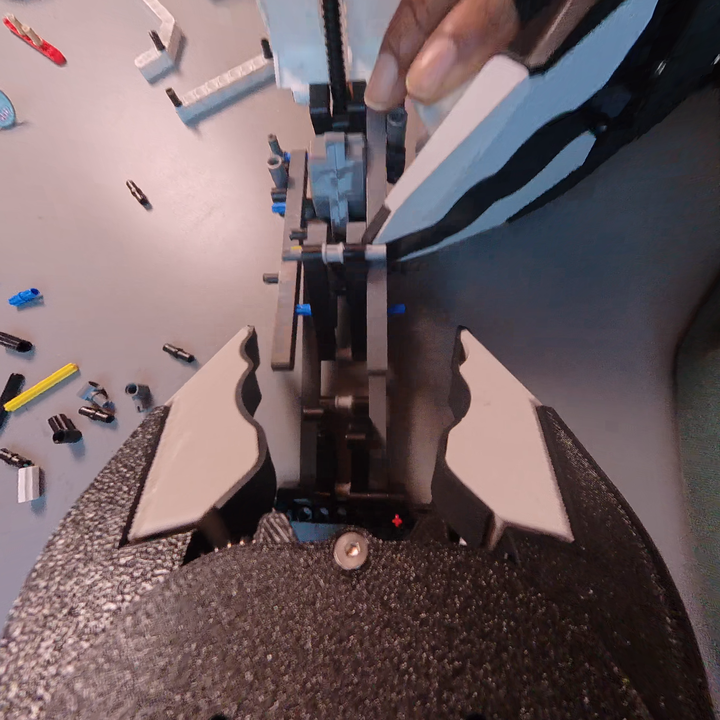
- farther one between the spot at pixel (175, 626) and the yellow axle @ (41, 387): yellow axle @ (41, 387)
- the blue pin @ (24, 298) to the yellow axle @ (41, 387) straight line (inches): 2.1
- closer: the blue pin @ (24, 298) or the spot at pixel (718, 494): spot at pixel (718, 494)
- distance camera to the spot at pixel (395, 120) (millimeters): 126
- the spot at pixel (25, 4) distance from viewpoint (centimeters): 21.6
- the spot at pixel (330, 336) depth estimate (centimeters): 13.4
